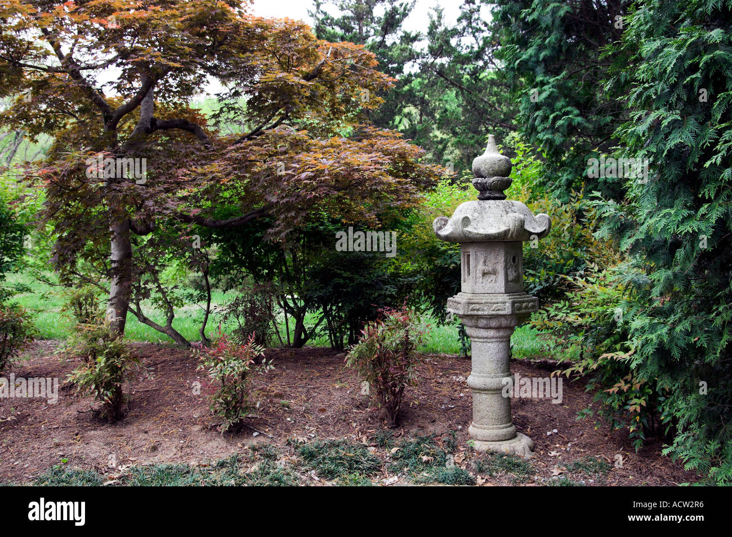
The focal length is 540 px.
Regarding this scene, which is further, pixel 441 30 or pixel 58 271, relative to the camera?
pixel 441 30

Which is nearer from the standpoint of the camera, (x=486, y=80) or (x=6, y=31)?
(x=6, y=31)

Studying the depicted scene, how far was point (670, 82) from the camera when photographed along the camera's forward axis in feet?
12.0

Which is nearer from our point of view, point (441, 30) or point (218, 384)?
point (218, 384)

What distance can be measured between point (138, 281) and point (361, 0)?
13.9 metres

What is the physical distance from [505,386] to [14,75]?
20.9 feet

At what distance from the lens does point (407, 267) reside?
732 centimetres

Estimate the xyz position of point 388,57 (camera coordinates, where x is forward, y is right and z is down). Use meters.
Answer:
(16.48, 0.68, -6.47)

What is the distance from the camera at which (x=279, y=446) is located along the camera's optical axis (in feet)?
15.5

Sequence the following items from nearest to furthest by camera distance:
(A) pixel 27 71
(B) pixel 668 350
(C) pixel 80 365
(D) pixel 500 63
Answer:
1. (B) pixel 668 350
2. (C) pixel 80 365
3. (A) pixel 27 71
4. (D) pixel 500 63

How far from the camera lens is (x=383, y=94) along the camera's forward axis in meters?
17.2

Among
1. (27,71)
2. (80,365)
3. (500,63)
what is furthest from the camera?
(500,63)

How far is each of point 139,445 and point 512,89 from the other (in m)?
9.65

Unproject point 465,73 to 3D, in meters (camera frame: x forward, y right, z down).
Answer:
(16.70, 3.11, -6.07)

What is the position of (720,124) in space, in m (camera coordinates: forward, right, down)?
(3.51, 2.31, -0.94)

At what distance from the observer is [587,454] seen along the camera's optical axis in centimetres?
475

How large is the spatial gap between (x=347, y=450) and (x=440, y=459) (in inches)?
31.4

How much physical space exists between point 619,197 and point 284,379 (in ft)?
17.9

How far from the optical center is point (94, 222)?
19.9 ft

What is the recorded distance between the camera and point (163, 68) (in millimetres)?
6148

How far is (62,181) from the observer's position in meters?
5.64

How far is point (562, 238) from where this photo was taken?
641 centimetres

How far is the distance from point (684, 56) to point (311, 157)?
11.0ft
